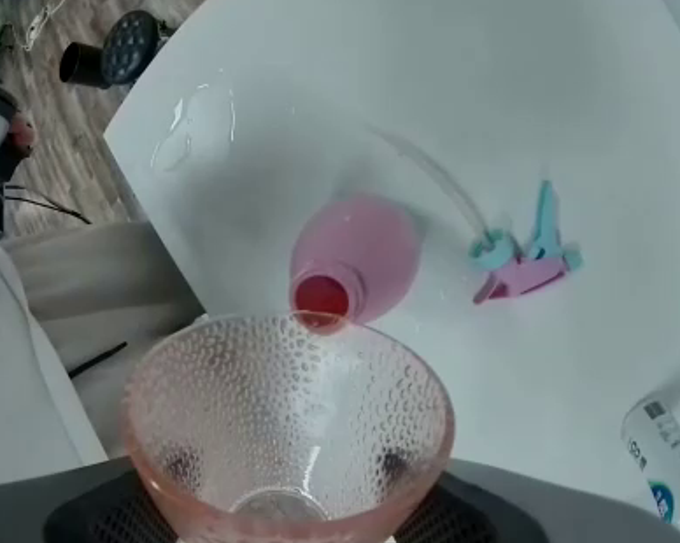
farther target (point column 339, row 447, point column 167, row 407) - Point column 339, row 447
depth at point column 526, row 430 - 245 millimeters
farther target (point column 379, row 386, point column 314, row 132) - Point column 314, row 132
